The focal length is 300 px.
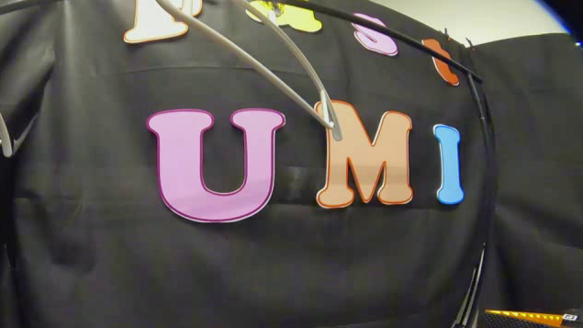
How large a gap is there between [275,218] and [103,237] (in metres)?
0.386

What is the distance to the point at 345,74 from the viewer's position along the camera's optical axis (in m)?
0.786

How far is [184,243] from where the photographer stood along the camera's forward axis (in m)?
0.568

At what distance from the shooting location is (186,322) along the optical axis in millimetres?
519

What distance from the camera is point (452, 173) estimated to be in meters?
0.852

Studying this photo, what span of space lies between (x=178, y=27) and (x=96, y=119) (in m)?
0.342

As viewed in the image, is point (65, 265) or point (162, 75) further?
point (162, 75)

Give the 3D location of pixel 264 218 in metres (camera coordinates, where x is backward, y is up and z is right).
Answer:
(-0.639, -0.136, -0.058)

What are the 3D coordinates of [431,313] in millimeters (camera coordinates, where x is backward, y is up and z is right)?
(-671, -428, 440)

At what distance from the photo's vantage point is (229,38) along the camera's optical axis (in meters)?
0.687

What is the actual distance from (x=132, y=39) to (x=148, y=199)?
468 millimetres

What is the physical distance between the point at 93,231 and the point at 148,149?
0.239 meters

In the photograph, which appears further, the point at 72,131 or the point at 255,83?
the point at 255,83

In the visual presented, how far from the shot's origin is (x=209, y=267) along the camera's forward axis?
1.890 ft

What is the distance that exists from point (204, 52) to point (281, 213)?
47.6 cm

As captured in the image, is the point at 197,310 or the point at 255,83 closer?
the point at 197,310

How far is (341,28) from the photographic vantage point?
0.840 metres

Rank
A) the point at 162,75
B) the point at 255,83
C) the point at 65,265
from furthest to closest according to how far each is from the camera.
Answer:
the point at 255,83
the point at 162,75
the point at 65,265

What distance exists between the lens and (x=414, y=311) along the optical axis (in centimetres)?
67.4

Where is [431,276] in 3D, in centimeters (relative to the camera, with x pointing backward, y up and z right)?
(-72.4, -32.0, 42.6)

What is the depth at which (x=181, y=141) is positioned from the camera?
60.6 centimetres

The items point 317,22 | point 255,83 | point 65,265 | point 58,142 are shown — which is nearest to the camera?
point 65,265

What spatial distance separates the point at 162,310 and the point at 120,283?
11.6cm
